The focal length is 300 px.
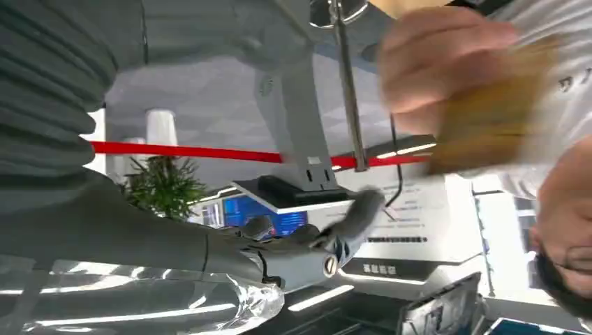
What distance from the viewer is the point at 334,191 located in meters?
1.231

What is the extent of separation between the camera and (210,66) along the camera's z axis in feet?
7.091
